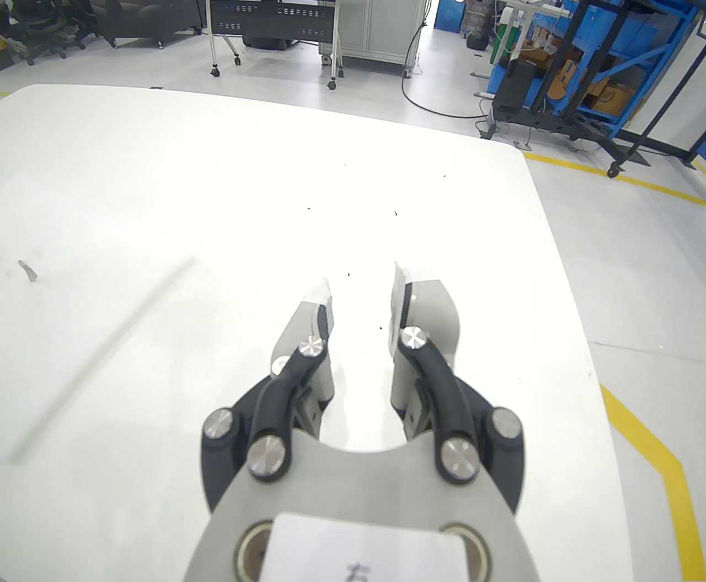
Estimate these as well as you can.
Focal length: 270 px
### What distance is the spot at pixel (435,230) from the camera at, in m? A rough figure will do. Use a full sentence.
The range from the camera to the spot at pixel (435,230) is 0.29 m.

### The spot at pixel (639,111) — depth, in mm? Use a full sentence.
Relative to the camera, the spot at pixel (639,111) sits at a depth of 2091 mm.

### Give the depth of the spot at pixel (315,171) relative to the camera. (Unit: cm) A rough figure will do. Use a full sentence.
The range from the camera to the spot at pixel (315,171) is 33 cm.

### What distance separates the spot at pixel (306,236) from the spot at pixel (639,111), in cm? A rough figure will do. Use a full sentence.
The distance separating the spot at pixel (306,236) and the spot at pixel (639,111) is roughly 338 cm.

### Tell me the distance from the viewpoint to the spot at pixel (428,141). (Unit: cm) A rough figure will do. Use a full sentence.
The z-distance from the camera to the spot at pixel (428,141) is 40 cm.

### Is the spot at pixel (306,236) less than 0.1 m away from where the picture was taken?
no

